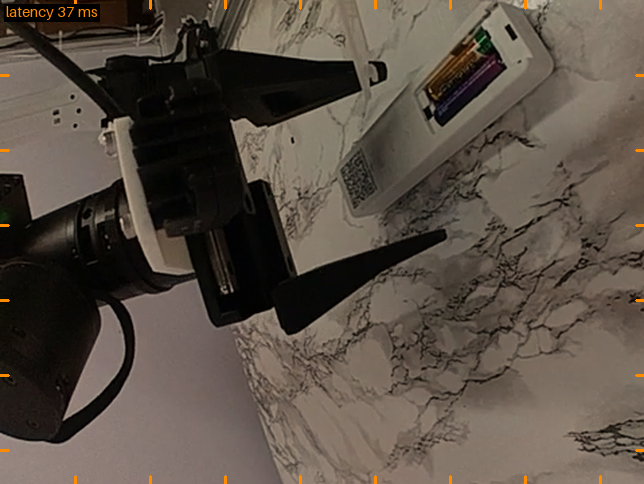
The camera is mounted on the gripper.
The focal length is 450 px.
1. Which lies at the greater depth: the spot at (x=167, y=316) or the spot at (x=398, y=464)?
the spot at (x=167, y=316)
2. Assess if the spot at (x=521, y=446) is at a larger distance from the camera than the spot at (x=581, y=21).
yes
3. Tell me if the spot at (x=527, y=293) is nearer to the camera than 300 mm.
yes
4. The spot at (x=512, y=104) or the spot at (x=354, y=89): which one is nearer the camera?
the spot at (x=512, y=104)
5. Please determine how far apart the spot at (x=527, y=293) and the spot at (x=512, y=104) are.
~84 mm
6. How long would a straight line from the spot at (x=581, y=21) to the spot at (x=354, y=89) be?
~108 mm
